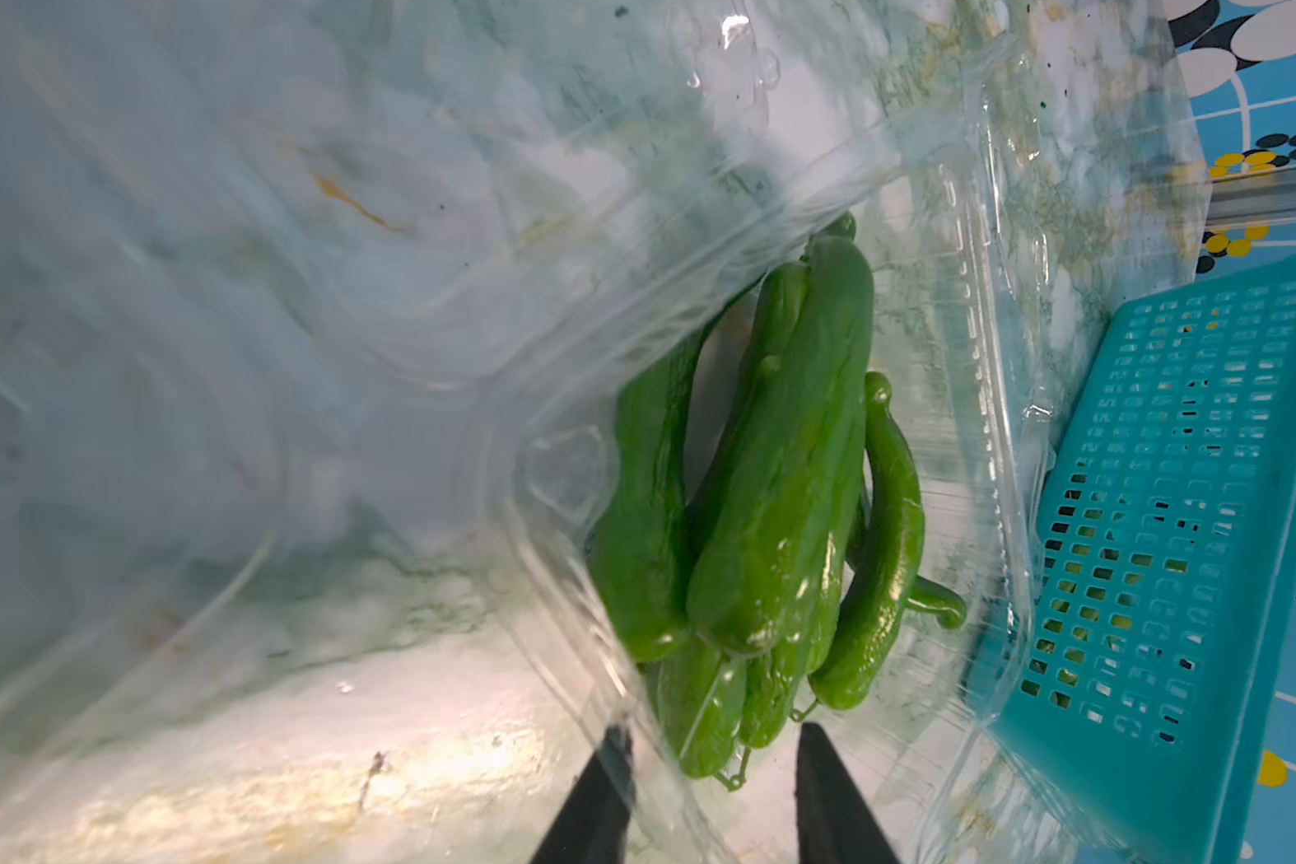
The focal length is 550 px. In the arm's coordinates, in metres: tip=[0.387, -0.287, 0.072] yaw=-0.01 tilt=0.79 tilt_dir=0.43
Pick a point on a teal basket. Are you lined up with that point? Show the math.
Teal basket: at (1180, 485)
Where the gripper would land if lowered straight down: (552, 635)
Error right in the image ≈ 0.293 m
Error up in the image ≈ -0.001 m
Image right, in the arm's axes = (cos(yaw), sin(yaw)) = (cos(-0.01), sin(-0.01)) = (1.000, -0.010)
Image up, in the arm's axes = (-sin(yaw), cos(yaw)) = (0.010, 1.000)
Move = error right × image right + error up × image up = 0.293 × (1.000, -0.010) + (-0.001) × (0.010, 1.000) = (0.293, -0.004) m
Goal = tip + move = (0.387, -0.287) + (0.293, -0.004) = (0.680, -0.291) m
Distance to move = √(0.293² + (-0.004)²) = 0.293 m
Lined up (within 0.02 m)? 0.293 ≥ 0.02, so no
